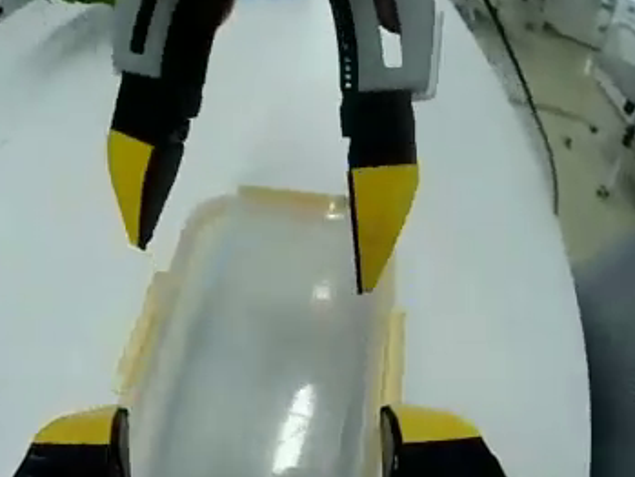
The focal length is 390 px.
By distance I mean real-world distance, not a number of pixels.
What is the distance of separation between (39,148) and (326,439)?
0.397 meters

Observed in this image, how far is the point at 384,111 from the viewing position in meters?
0.111

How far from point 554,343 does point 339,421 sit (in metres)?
0.165

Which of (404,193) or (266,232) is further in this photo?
(266,232)

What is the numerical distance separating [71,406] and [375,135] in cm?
22.9

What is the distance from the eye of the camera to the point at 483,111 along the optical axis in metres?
0.391

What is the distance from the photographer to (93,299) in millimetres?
235

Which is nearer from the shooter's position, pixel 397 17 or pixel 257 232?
pixel 397 17

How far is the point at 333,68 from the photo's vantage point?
42.6cm

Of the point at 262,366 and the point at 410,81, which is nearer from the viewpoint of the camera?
the point at 410,81

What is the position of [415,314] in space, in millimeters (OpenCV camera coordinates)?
(66, 49, 245)

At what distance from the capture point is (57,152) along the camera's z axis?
328 millimetres

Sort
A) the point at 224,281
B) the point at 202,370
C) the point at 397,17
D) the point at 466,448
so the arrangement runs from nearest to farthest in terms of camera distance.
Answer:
1. the point at 466,448
2. the point at 397,17
3. the point at 202,370
4. the point at 224,281

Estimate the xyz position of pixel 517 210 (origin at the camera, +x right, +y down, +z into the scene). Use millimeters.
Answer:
(177, -23, 306)

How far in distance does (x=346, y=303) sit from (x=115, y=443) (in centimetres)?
18.2

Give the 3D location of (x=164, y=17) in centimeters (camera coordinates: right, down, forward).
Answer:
(-4.8, -7.4, 10.5)

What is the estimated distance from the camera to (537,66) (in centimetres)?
215.8

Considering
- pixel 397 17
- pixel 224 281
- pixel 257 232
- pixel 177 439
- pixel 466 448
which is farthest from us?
pixel 257 232

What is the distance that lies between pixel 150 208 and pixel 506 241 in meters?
0.263

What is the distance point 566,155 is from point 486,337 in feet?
6.071

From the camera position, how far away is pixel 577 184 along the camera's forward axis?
1.497 m

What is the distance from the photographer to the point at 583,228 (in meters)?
1.350

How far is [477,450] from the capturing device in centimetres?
7.5
